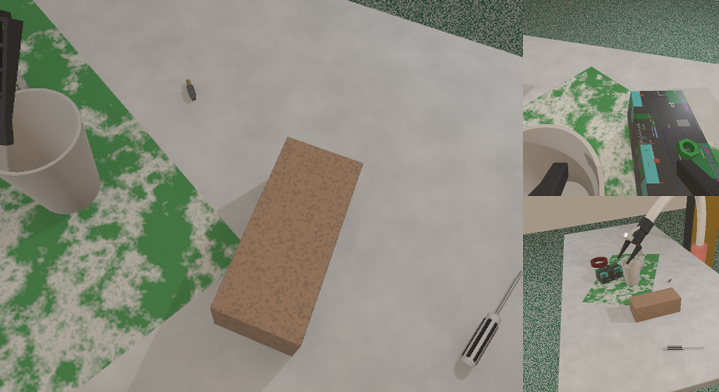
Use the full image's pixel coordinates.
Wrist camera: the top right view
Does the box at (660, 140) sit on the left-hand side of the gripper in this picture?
Nope

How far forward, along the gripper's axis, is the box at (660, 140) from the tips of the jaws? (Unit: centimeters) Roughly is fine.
About 6 centimeters

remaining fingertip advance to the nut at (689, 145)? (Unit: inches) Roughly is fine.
About 2 inches

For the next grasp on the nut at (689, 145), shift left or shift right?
Right

